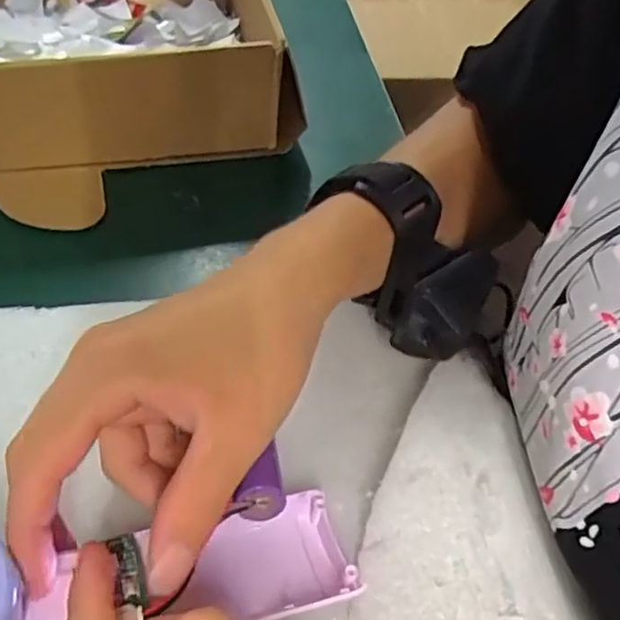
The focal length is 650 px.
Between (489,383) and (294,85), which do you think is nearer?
(489,383)

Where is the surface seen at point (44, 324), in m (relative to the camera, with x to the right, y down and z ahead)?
(-0.127, 0.007, 0.301)

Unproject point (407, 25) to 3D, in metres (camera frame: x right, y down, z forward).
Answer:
(0.130, -0.387, 0.897)

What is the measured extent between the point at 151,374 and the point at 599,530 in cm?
15.4

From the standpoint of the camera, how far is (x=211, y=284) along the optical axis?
0.233 metres

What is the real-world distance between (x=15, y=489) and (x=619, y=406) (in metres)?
0.190

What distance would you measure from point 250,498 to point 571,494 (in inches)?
4.33

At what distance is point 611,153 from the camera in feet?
0.715

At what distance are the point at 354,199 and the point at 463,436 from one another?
0.362ft

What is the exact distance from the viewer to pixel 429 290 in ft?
0.904

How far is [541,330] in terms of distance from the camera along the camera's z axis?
24.5cm

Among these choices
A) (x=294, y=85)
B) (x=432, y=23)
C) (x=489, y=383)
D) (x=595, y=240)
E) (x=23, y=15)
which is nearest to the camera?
(x=595, y=240)

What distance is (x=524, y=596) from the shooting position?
0.233 metres

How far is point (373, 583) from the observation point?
0.234 meters

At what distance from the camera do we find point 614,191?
0.217 metres

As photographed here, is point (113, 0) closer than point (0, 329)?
No

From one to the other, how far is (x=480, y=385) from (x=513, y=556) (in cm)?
7.9

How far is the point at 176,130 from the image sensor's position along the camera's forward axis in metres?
0.389

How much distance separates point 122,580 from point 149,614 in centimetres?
1.6

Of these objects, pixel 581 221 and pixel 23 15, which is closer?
pixel 581 221

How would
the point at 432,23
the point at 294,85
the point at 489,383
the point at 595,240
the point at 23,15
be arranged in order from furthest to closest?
the point at 432,23
the point at 23,15
the point at 294,85
the point at 489,383
the point at 595,240

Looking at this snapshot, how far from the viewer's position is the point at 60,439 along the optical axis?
193 mm

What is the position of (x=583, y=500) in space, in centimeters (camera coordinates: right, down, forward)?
(9.1, 6.4, 22.3)
